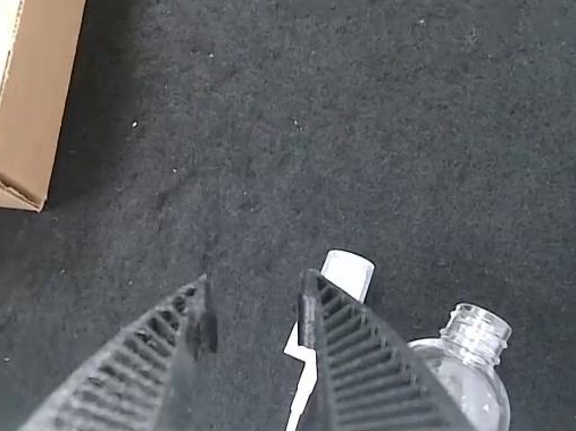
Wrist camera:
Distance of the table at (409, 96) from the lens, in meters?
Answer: 0.225 m
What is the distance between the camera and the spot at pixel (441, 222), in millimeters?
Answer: 210 mm
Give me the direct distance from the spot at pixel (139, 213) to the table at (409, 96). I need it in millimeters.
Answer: 125 mm
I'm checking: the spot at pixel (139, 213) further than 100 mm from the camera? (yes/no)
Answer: yes
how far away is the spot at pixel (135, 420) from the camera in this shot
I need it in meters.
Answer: 0.087 m
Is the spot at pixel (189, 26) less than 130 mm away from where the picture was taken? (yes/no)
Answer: no
